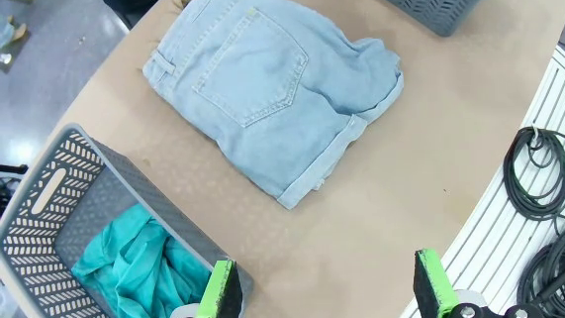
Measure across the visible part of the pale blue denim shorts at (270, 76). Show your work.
Physical size ~ 20.8 cm
Edge pixels: (215, 140), (323, 16)
Apparent size = sqrt((323 - 215)**2 + (140 - 16)**2) = 164 px
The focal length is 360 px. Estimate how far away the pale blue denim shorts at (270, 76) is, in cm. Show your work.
Depth = focal length * physical size / apparent size = 360 * 20.8 / 164 = 45.7 cm
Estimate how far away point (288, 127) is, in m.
0.419
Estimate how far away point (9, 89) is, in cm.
143.8
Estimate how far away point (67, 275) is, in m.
0.421
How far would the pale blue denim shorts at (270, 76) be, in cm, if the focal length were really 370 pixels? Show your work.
Depth = focal length * physical size / apparent size = 370 * 20.8 / 164 = 46.9 cm
